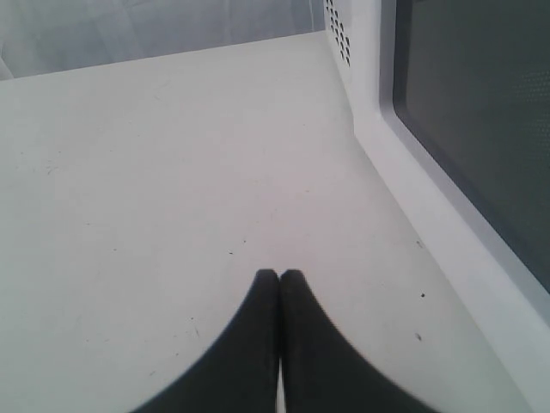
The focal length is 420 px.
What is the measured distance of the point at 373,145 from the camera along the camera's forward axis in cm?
37.0

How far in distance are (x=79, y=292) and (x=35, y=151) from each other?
26.1 cm

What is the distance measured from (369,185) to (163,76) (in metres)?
0.39

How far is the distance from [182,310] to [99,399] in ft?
0.24

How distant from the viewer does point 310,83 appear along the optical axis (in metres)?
0.55

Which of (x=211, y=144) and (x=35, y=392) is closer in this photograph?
(x=35, y=392)

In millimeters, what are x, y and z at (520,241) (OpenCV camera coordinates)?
(124, 27, 215)

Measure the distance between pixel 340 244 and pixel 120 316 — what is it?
17.1cm

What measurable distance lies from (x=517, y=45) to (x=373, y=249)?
173mm

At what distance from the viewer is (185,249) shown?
13.82 inches

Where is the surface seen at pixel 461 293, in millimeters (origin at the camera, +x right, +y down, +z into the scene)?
(116, 65, 262)

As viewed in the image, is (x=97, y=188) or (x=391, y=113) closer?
(x=391, y=113)

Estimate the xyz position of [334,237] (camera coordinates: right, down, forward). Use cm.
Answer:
(4.9, 4.0, 33.9)

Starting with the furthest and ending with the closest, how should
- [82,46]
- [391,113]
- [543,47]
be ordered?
[82,46]
[391,113]
[543,47]

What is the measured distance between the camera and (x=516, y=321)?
209mm

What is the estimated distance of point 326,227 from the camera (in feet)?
1.15

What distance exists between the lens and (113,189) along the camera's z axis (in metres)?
0.43

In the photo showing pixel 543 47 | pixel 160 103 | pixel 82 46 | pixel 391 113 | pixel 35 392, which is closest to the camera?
pixel 543 47

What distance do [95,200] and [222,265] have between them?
0.564 ft

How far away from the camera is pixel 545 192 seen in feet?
0.64

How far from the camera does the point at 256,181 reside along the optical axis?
1.350 ft

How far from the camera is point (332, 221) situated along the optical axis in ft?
1.17
